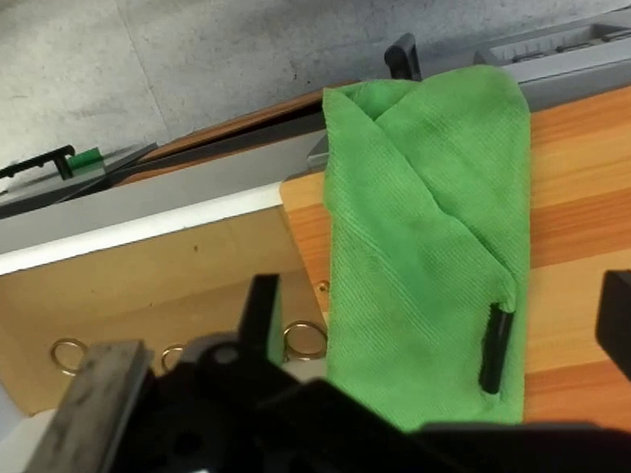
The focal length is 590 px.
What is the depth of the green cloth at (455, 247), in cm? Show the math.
Physical size: about 9.5 cm
Endpoints: (331, 249), (528, 246)
Apparent size = sqrt((528 - 331)^2 + (249 - 246)^2) = 197 px
Depth = focal length * physical size / apparent size = 590 * 9.5 / 197 = 28.5 cm
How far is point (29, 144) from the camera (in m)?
1.005
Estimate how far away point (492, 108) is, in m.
0.265
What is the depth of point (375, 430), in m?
0.085
